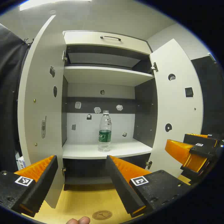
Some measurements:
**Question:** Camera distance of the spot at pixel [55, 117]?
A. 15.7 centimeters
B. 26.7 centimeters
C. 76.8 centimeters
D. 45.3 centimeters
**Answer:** B.

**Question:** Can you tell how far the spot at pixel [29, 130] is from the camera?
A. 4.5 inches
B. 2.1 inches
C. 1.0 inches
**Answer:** A.

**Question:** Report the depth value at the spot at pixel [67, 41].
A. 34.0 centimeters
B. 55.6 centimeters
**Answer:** A.

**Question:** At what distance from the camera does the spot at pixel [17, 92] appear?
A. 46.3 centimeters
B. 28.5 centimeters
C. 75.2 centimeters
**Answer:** A.

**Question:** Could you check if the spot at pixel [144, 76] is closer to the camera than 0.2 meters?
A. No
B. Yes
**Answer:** A.

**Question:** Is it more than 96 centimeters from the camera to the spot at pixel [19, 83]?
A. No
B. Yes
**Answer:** A.

